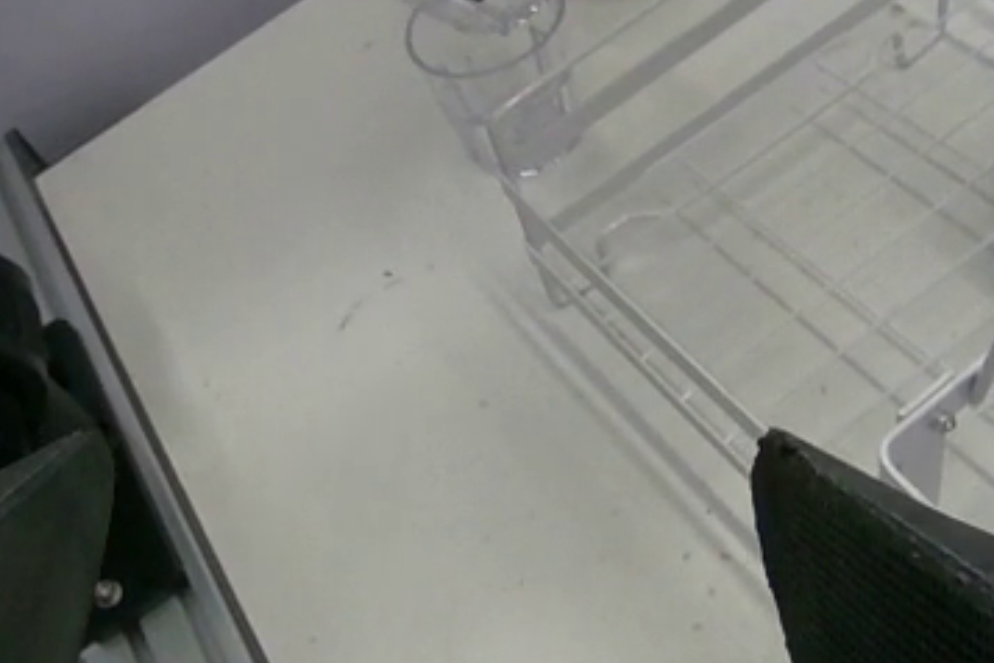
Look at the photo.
(1) I want to know the distance between the gripper fingertips and the dish rack at pixel [775, 207].
a. 84.6 in
b. 17.0 in
c. 29.0 in
d. 49.5 in
Solution: b
